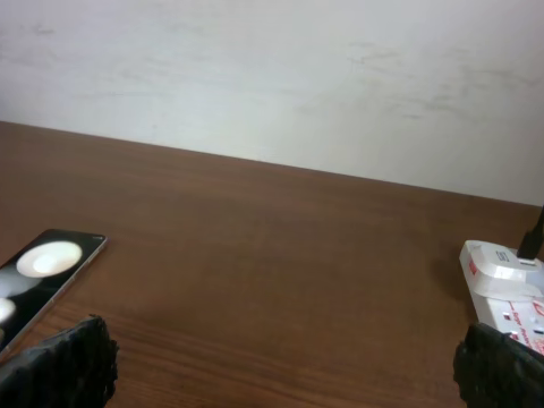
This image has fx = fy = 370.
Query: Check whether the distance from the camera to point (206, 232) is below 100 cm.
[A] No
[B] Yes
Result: [B]
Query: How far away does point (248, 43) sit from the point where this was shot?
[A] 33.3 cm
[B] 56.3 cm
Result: [B]
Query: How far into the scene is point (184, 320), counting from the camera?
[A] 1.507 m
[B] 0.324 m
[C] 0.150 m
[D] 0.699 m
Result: [B]
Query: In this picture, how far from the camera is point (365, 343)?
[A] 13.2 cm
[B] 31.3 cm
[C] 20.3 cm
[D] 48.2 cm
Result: [B]
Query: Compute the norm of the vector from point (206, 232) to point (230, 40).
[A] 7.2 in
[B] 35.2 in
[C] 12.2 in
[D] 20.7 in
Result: [C]
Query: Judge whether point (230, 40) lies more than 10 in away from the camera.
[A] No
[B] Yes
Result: [B]
